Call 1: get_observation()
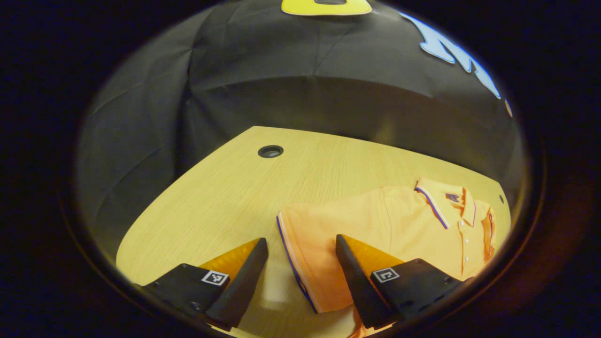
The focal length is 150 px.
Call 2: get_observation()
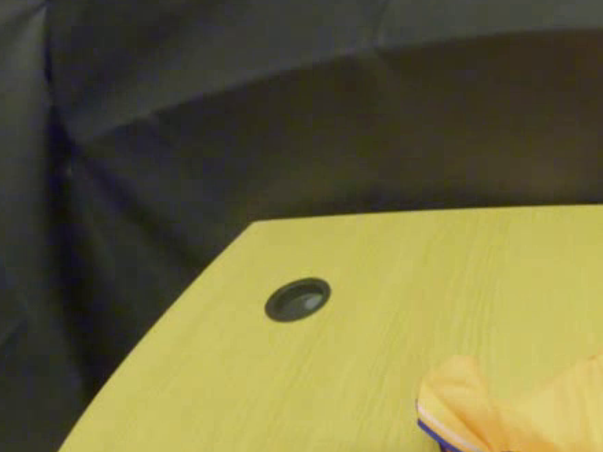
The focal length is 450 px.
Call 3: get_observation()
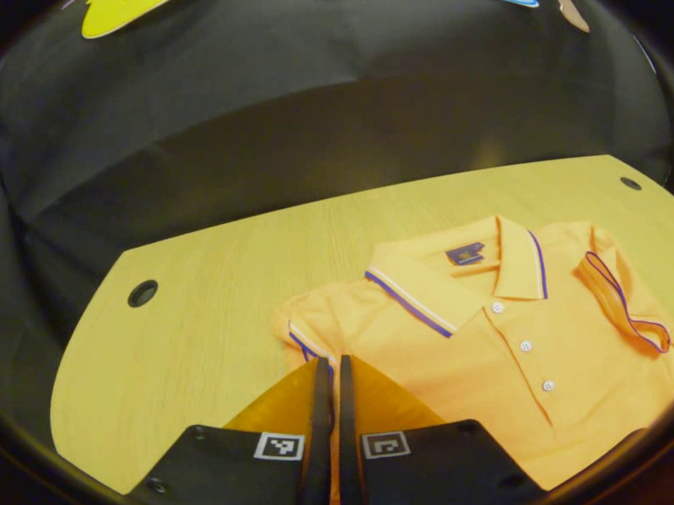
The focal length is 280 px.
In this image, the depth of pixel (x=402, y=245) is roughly twenty-six centimetres.
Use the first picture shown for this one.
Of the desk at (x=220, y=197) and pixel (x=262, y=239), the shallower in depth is pixel (x=262, y=239).
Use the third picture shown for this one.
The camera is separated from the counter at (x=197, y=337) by twenty-three centimetres.
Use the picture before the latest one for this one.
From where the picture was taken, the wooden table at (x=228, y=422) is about twenty-five centimetres away.
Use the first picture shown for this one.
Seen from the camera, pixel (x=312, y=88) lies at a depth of thirty-five centimetres.
